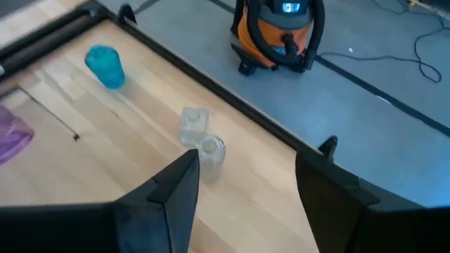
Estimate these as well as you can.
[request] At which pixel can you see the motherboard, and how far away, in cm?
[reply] The camera can't see the motherboard from here.
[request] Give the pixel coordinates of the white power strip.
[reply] I don't see any white power strip in this image.
